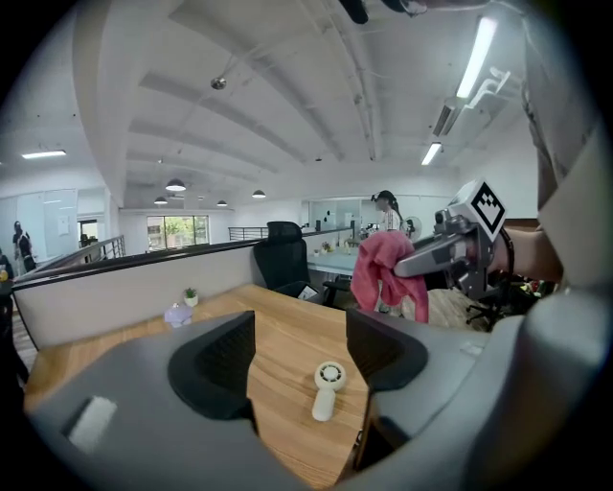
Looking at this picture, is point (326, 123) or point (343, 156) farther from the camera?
point (343, 156)

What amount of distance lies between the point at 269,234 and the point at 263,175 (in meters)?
6.235

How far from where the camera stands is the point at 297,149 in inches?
175.18

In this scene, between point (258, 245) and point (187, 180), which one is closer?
point (258, 245)

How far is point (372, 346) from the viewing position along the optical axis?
60 millimetres

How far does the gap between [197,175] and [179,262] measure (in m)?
6.068

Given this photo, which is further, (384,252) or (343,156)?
(343,156)

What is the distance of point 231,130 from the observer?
2.990 metres

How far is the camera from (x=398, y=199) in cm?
432.6

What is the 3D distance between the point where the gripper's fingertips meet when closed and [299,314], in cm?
55.0

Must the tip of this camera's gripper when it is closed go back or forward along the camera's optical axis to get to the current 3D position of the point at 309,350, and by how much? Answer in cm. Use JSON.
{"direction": "forward", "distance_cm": 28.3}

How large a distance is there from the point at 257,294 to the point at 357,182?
17.580 feet

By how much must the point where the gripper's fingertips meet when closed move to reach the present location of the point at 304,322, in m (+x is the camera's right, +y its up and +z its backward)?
(-0.003, -0.267, -0.426)

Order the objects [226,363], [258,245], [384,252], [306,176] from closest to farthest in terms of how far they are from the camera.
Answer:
[226,363], [384,252], [258,245], [306,176]

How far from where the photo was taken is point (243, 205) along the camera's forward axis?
20.490ft

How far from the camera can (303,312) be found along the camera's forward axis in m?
0.611

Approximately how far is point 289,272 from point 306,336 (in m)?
0.702

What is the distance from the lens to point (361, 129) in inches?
112.43

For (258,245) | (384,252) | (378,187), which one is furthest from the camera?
(378,187)

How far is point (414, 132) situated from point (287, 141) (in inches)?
142.79

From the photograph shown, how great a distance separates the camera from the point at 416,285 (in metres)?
0.157

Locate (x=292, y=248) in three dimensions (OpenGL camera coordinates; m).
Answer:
(-0.087, -0.048, -1.214)

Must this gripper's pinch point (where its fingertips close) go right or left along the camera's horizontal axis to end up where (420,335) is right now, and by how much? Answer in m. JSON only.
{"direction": "right", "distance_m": 0.038}

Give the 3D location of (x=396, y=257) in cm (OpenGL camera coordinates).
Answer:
(11.9, -1.8, -16.5)

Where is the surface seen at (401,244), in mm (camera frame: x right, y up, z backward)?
(131, -1, -169)

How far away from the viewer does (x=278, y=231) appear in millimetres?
1115

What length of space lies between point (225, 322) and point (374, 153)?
5.310 metres
